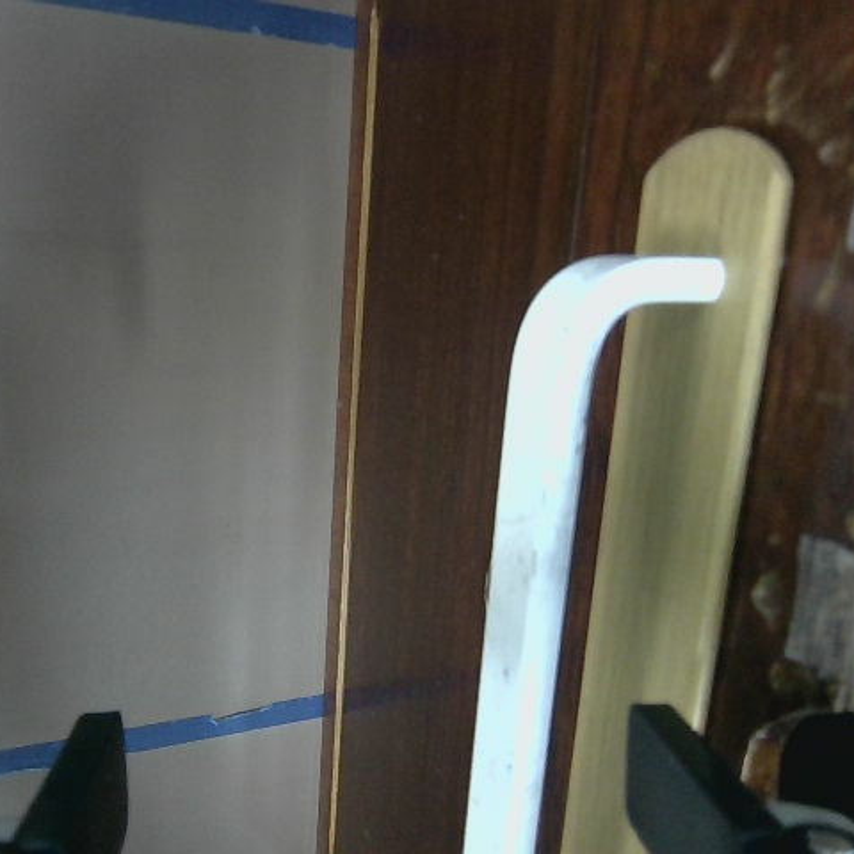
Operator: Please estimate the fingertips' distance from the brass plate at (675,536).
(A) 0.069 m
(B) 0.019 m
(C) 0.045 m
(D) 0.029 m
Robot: A
